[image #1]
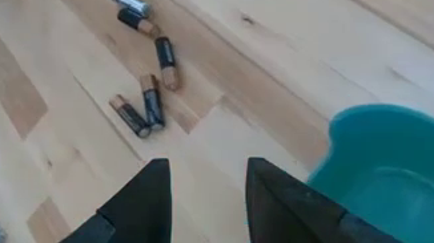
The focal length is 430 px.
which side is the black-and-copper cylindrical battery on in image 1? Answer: left
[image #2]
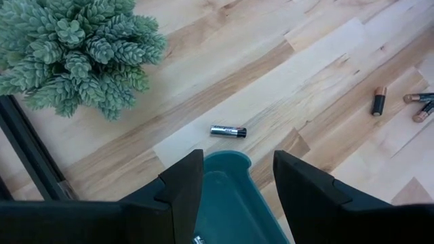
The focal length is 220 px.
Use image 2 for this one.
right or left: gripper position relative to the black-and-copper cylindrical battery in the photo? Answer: left
